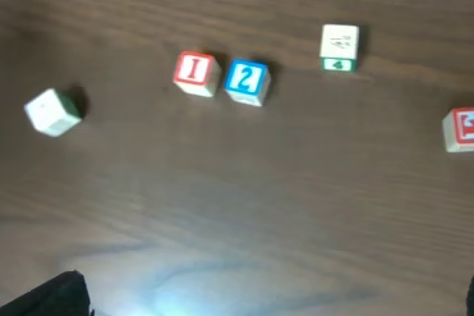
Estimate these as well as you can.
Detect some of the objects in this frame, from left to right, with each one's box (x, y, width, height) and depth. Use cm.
green number block: [24, 88, 58, 49]; 37.8 cm
red number block: [174, 51, 47, 46]; 36.5 cm
blue number block: [225, 59, 46, 47]; 35.7 cm

